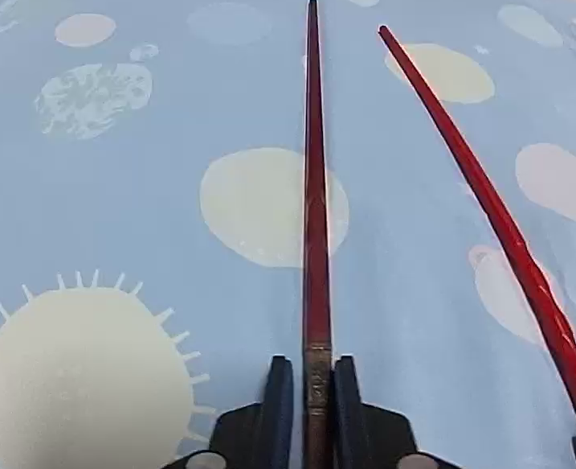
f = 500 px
Relative to the camera, the blue spotted tablecloth at (70,219) sits at a depth of 5.9 inches.
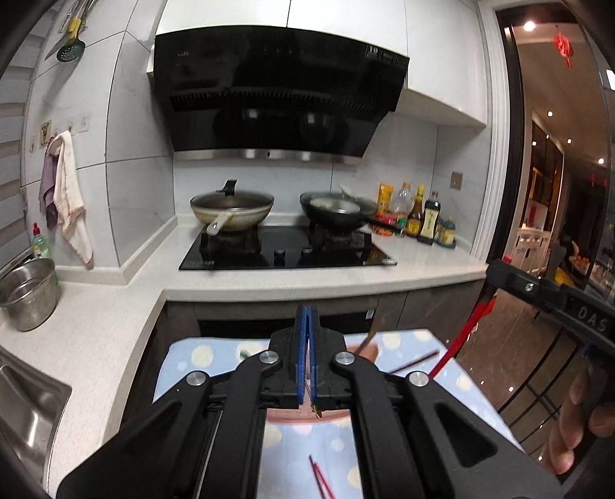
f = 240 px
Relative to the camera, the spotted tablecloth at (469,388) sits at a depth of 15.1 inches.
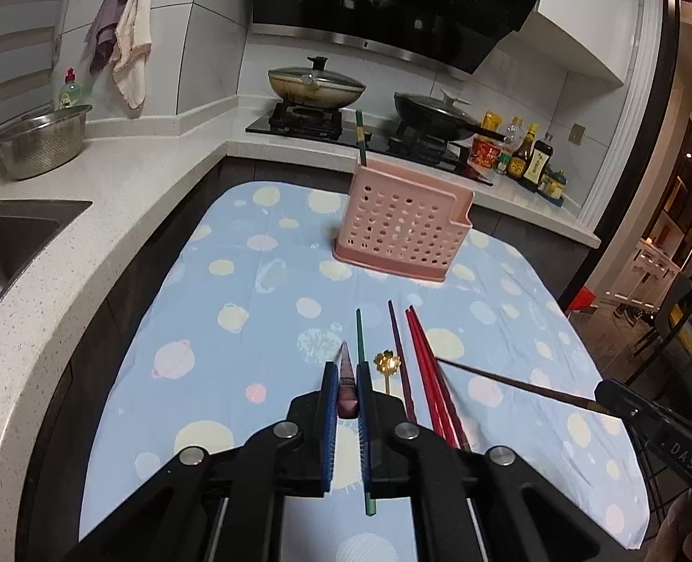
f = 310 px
Relative to the camera, the pink perforated utensil holder at (404,225) sits at a depth of 16.3 inches.
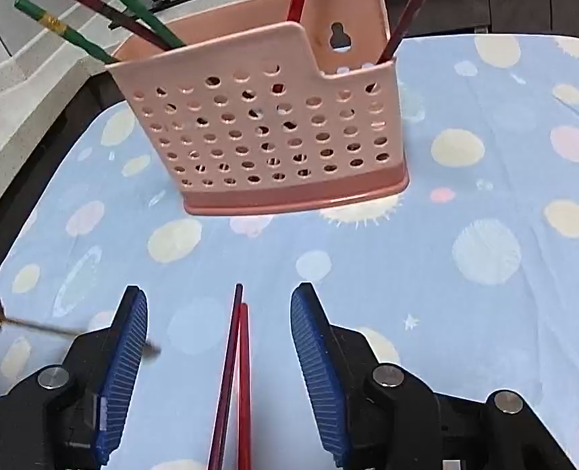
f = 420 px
Relative to the camera, the pale blue cloth at (519,214) sits at a depth of 10.2 inches.
